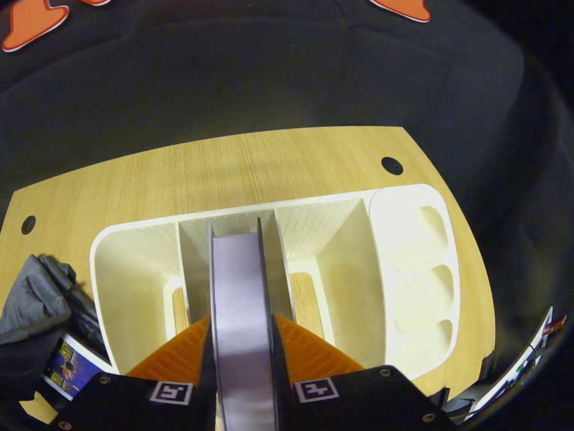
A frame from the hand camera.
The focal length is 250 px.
the camera and pixel (430, 167) less than 100 cm apart? True or false?
Answer:
True.
Please tell me the depth of pixel (170, 102) as seen from the camera.
Answer:
33.6 cm.
From where this photo was taken, how far away is pixel (39, 225)?
Answer:
31.8 cm.
More than 90 cm between the camera and pixel (391, 165)? True or false?
Answer:
False.
When you look at this picture and think about how far things are from the camera, which would you say is nearer, pixel (163, 297) or pixel (321, 125)?
Answer:
Pixel (163, 297).
Depth to pixel (63, 200), please.
Answer:
36.0 cm.
